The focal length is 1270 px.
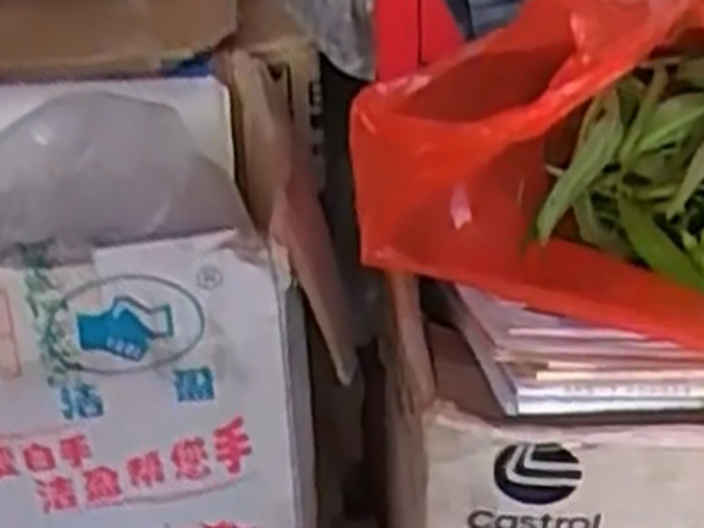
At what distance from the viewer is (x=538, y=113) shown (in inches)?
16.21

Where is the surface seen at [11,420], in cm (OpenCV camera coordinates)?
(-14.1, 6.6, 54.1)

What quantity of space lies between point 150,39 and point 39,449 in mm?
228

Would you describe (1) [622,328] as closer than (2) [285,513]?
Yes

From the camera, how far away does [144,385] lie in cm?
54.3

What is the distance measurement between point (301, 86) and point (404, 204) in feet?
0.945

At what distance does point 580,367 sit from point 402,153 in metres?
0.101

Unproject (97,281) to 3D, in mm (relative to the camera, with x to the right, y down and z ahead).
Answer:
(-103, 7, 529)

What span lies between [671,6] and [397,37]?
215 millimetres

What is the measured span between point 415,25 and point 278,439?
0.209 m

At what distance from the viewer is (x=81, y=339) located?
0.531m

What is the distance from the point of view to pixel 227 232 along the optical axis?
0.527 metres

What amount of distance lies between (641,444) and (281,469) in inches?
7.59

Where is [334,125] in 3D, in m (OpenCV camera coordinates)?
(-0.009, -0.079, 0.731)

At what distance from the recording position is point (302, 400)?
1.975 ft

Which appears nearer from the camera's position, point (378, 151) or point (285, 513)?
point (378, 151)

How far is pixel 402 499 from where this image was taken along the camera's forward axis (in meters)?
0.512

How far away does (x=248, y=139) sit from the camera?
694 mm

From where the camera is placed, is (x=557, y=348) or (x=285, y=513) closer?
(x=557, y=348)

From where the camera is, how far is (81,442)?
553 millimetres

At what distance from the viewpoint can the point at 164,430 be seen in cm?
55.6
